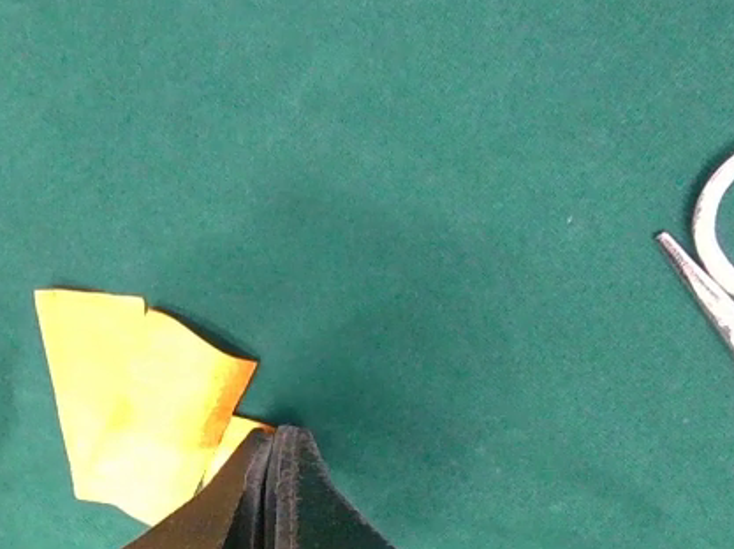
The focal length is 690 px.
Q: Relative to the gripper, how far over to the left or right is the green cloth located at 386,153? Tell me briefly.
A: Roughly 2.0 cm to the right.
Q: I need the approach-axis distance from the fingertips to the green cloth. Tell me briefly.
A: 1.9 cm from the fingertips.
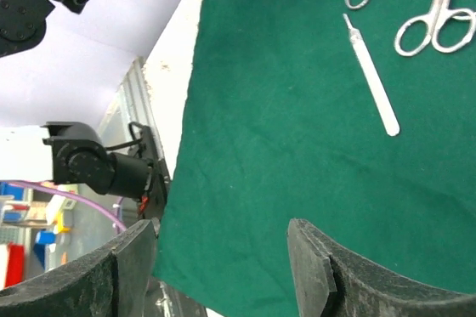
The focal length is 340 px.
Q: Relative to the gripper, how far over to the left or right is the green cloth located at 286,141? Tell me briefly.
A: Roughly 5.6 cm to the right.
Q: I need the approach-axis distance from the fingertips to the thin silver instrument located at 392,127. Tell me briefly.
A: 10.1 cm from the fingertips.
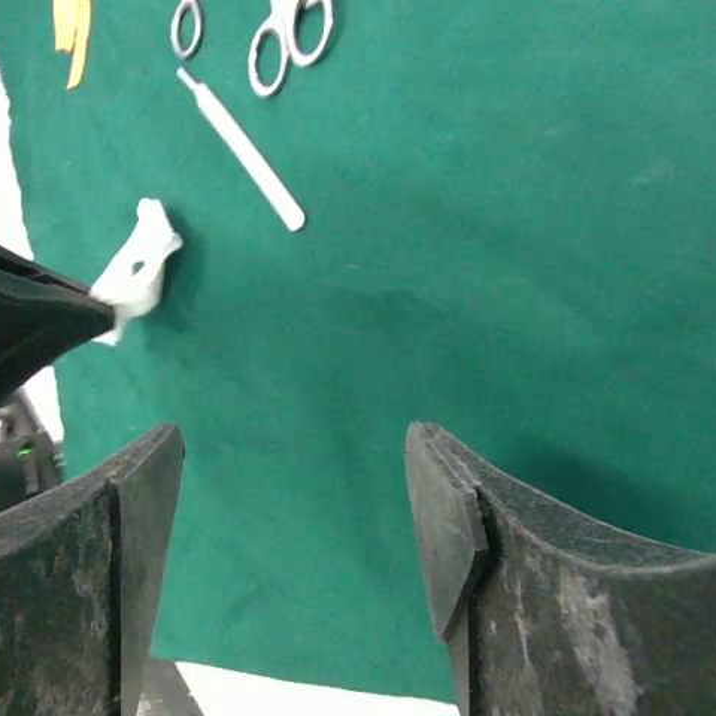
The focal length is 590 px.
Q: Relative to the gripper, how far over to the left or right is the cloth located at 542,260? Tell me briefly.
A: Roughly 6.8 cm to the right.
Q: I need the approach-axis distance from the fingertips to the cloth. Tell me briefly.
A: 4.0 cm from the fingertips.
